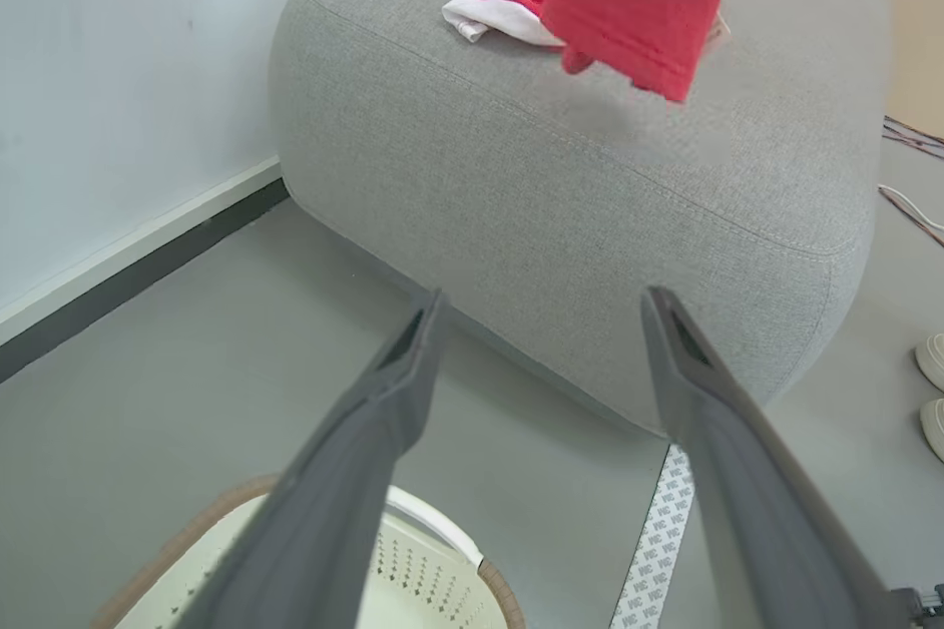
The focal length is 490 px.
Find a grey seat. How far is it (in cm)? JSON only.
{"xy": [544, 191], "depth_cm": 38.2}
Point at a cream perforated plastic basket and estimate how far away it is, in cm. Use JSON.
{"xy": [438, 587], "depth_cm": 38.8}
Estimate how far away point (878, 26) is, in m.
0.684
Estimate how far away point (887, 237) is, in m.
0.920
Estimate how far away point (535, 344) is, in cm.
47.4
